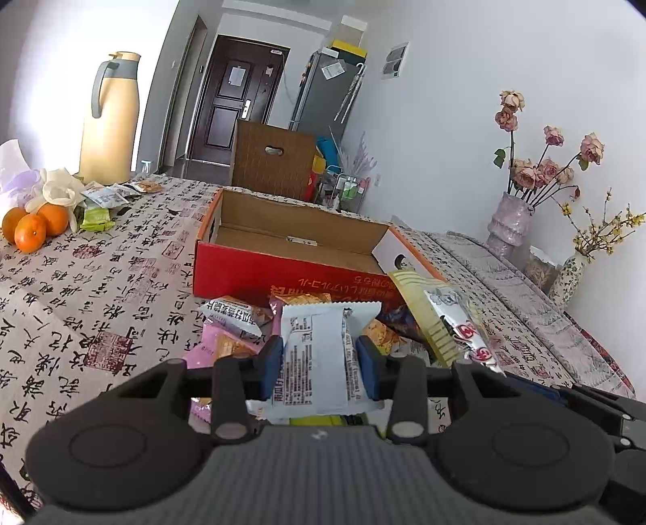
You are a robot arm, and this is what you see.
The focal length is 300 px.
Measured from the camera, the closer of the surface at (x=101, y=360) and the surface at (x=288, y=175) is the surface at (x=101, y=360).
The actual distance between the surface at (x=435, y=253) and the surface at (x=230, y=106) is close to 454 cm.
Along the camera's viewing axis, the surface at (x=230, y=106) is 414 cm out.
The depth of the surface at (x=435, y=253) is 79 cm.
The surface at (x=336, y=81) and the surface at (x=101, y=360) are 331 cm apart.
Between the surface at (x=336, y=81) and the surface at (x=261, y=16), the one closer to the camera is the surface at (x=336, y=81).
